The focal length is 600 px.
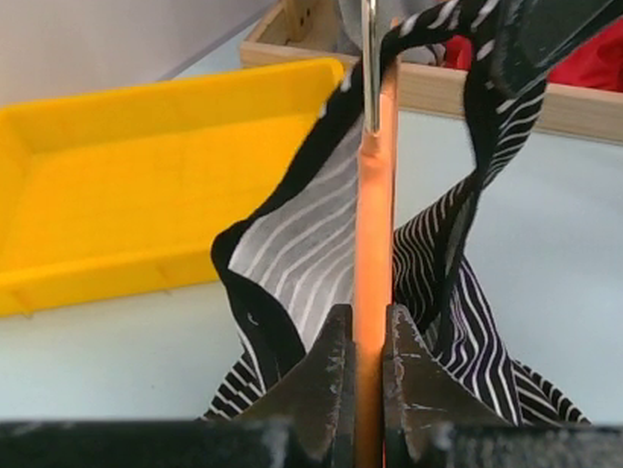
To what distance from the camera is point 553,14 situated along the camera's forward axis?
183 mm

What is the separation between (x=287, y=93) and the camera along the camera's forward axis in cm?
67.0

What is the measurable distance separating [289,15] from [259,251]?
1.984 ft

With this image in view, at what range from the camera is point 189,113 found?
0.680m

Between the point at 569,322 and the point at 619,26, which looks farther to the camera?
the point at 619,26

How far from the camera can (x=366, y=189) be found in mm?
149

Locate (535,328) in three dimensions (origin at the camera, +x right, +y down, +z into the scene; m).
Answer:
(0.184, 0.078, 0.469)

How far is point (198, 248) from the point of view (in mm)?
500

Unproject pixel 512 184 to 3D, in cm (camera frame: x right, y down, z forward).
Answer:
(20.1, -4.9, 57.6)

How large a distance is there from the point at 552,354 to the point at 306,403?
42.0 cm

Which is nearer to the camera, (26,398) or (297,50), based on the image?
(26,398)

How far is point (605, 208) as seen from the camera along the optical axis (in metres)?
0.541

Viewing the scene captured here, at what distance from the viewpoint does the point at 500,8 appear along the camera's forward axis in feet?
0.607

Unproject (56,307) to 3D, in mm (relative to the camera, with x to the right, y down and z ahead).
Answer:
(-224, 66, 552)

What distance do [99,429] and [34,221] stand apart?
65.2 centimetres

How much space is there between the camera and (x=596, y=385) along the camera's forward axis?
0.431m

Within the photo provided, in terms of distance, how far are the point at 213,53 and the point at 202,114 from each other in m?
0.155

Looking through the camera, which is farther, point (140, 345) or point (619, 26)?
point (619, 26)

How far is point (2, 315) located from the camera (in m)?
0.554

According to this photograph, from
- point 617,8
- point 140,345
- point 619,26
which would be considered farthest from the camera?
point 619,26

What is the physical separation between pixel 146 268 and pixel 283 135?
9.16 inches

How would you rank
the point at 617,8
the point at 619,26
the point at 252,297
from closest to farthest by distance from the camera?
the point at 617,8 < the point at 252,297 < the point at 619,26

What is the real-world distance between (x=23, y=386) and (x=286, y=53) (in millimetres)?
429
